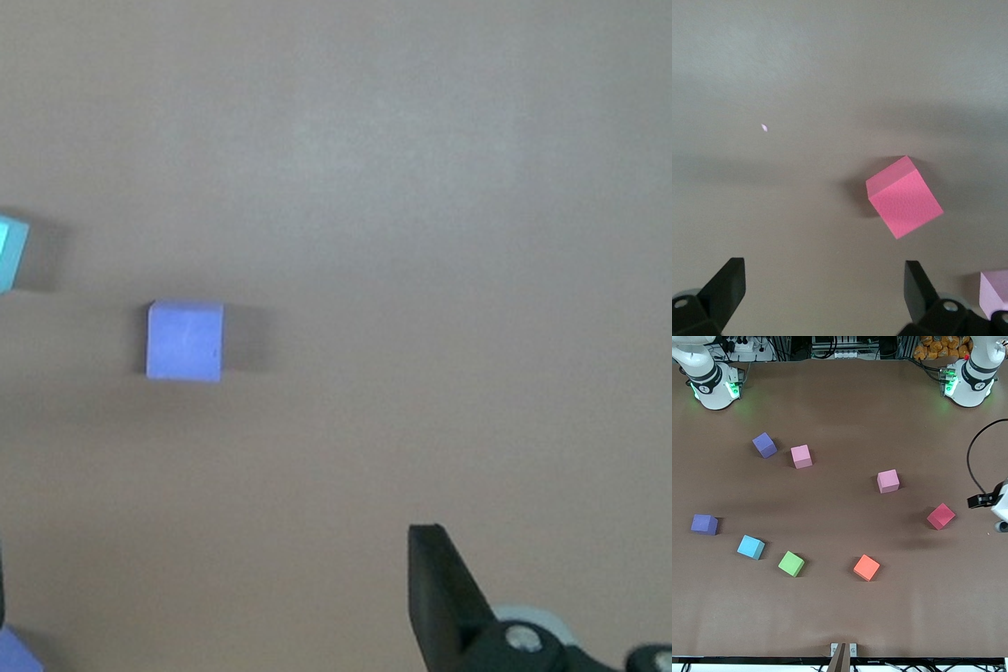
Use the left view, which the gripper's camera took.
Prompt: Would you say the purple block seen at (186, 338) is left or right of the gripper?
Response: Left.

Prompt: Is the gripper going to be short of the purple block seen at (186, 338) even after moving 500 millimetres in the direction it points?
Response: No.

